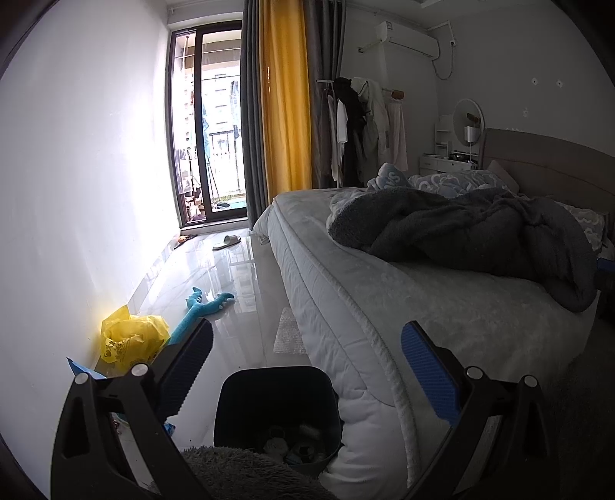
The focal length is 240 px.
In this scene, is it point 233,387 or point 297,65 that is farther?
point 297,65

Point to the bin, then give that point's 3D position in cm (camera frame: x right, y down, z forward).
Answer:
(277,412), at (-7.2, 40.0, 50.6)

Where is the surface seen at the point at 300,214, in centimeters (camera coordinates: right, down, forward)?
(-2.1, -16.0, 91.3)

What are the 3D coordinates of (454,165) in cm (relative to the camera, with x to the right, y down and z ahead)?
(151.8, -90.8, 193.9)

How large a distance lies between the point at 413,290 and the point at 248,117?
1.93 metres

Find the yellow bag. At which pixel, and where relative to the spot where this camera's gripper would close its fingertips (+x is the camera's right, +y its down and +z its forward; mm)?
(130, 342), offset (-653, 289, 530)

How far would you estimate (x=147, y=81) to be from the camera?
1.15 metres

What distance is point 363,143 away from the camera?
6.878 ft

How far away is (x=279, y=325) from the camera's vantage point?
0.98 meters

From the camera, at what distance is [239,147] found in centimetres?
215.7

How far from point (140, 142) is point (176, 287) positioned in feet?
3.48

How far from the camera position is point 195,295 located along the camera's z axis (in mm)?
1145

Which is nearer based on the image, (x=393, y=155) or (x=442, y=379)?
(x=442, y=379)

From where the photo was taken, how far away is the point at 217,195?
229.8 centimetres

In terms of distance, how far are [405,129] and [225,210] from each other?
2172 mm

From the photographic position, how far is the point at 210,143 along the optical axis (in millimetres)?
2055

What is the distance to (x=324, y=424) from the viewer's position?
50.7 centimetres

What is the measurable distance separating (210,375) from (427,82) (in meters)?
3.39
